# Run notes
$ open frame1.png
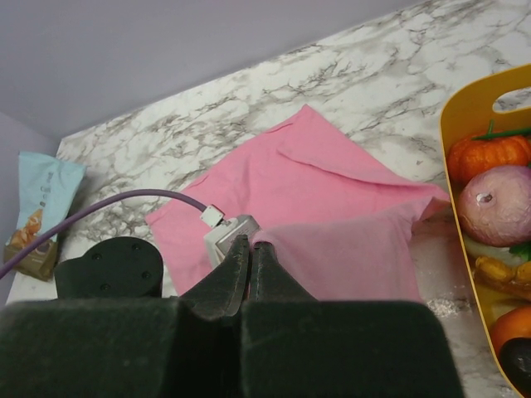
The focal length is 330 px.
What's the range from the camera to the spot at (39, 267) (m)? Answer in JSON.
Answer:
{"answer_m": 0.667}
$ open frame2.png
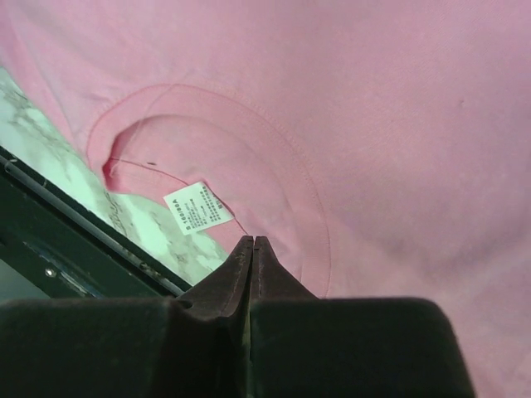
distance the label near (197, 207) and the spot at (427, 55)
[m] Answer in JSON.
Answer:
{"answer_m": 0.154}
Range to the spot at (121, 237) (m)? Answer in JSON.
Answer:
{"answer_m": 0.277}
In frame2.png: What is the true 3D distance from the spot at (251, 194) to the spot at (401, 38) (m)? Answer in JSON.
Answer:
{"answer_m": 0.111}
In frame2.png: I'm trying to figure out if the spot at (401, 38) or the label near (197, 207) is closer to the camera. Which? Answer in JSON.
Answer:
{"answer": "spot at (401, 38)"}
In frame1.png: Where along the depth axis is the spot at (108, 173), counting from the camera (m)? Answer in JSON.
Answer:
{"answer_m": 0.755}
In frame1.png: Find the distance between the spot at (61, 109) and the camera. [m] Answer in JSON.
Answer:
{"answer_m": 0.824}
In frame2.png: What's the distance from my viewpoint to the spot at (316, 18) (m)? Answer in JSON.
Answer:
{"answer_m": 0.145}
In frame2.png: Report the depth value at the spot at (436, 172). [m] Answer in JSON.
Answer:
{"answer_m": 0.151}
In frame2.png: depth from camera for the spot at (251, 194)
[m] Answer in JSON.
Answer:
{"answer_m": 0.197}
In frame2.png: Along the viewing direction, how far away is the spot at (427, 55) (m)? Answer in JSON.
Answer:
{"answer_m": 0.134}
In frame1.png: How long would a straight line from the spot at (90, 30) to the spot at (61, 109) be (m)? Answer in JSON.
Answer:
{"answer_m": 0.288}
